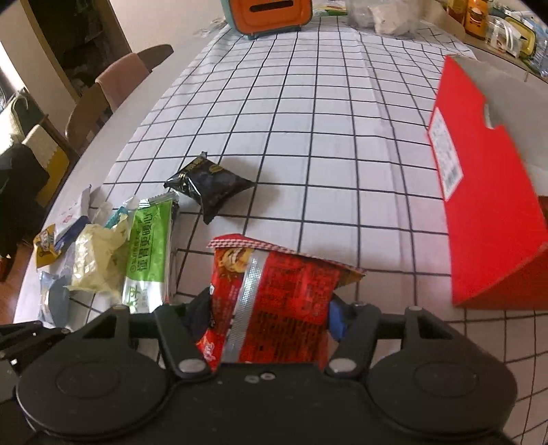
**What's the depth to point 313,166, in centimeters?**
Approx. 24.0 centimeters.

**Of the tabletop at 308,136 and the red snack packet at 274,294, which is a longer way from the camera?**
The tabletop.

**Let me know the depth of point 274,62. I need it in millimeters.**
Approx. 377 millimeters.

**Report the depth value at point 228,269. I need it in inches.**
Approx. 5.2 inches.

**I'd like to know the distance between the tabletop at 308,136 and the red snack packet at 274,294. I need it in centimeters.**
Approx. 19.9 centimeters.

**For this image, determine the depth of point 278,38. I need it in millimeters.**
Approx. 441 millimeters.

